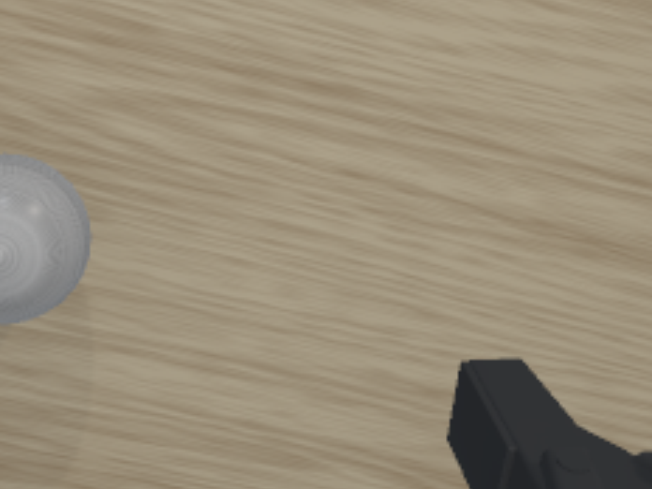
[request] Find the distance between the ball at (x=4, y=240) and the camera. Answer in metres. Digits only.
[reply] 0.161
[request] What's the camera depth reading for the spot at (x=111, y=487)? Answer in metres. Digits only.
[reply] 0.221
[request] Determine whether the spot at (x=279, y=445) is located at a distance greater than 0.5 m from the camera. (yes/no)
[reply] no
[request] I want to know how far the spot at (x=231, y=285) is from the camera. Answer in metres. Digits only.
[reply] 0.218
